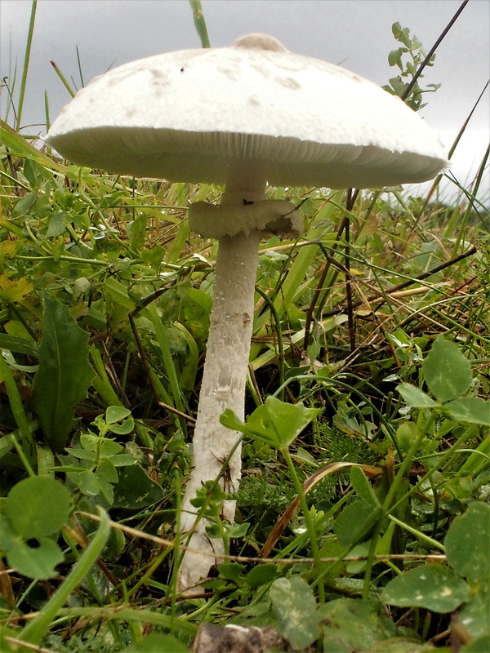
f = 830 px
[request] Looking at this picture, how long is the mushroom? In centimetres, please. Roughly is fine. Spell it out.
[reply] Sixteen centimetres.
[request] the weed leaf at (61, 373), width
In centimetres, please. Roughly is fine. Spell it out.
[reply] Two centimetres.
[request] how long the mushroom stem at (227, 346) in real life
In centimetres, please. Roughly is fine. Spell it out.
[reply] Fourteen centimetres.
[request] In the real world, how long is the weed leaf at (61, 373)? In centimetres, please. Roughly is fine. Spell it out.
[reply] Five centimetres.
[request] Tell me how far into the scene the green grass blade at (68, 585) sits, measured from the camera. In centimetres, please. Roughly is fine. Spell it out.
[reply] Seventeen centimetres.
